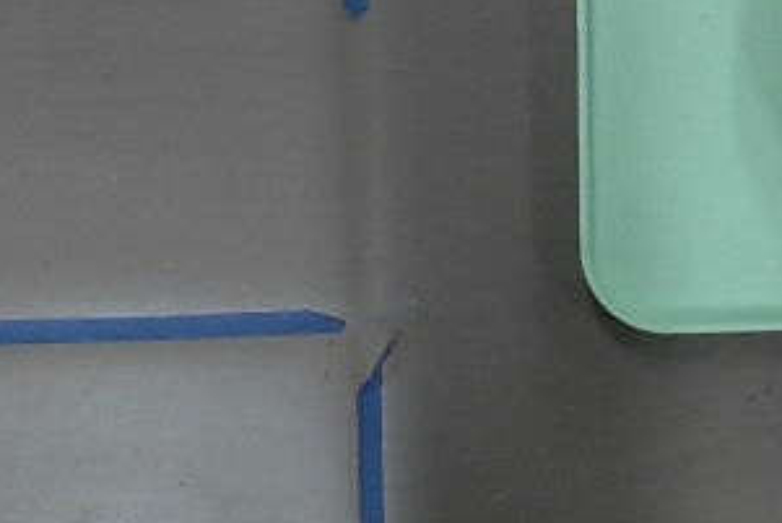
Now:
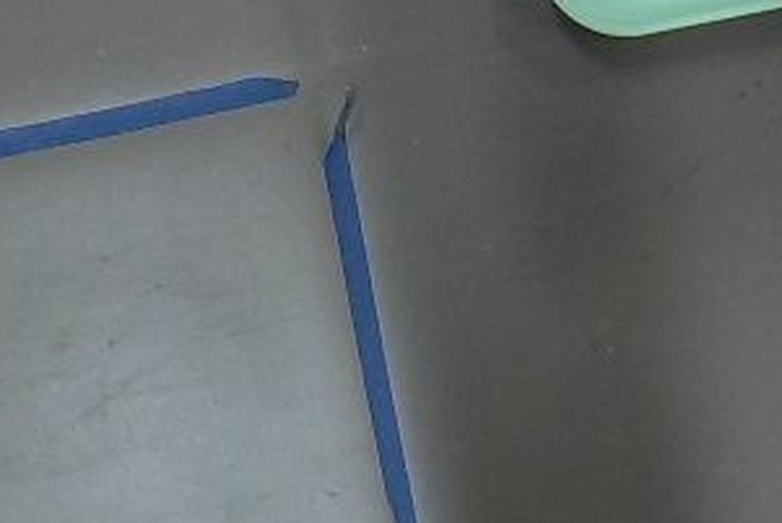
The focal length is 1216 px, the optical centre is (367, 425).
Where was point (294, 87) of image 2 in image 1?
[341, 324]
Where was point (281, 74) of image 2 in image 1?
[331, 311]
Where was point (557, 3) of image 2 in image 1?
[593, 292]
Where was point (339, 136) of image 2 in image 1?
[375, 375]
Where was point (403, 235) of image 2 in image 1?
[421, 475]
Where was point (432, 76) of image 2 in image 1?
[470, 336]
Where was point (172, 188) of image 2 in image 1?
[212, 397]
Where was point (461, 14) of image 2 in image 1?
[505, 285]
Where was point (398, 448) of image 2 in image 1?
out of view
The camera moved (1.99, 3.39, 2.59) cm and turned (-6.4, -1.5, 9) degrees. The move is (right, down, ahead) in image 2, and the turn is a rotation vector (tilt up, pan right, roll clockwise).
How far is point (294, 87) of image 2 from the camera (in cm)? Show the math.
Same point in image 1: (341, 324)
Lens distortion: small
With the camera's turn undone = (341, 324) rotated by (6.4, 1.5, -9) degrees = (346, 189)
Disparity in y = 189 - 87 = 102 px
Pixels from centre = 189 - 425 = -236 px
Depth = (focal length × move down - pixels from centre × move ahead) / disparity = (1216 × 3.39 - (-236) × 2.59) / 102 = (4122.24 - (-611.24)) / 102 = 4733.48 / 102 = 46.4 cm
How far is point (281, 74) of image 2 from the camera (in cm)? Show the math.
Same point in image 1: (331, 311)
Lens distortion: small
With the camera's turn undone = (331, 311) rotated by (6.4, 1.5, -9) degrees = (334, 177)
Disparity in y = 177 - 74 = 103 px
Pixels from centre = 177 - 425 = -248 px
Depth = (focal length × move down - pixels from centre × move ahead) / disparity = (1216 × 3.39 - (-248) × 2.59) / 103 = (4122.24 - (-642.32)) / 103 = 4764.56 / 103 = 46.3 cm
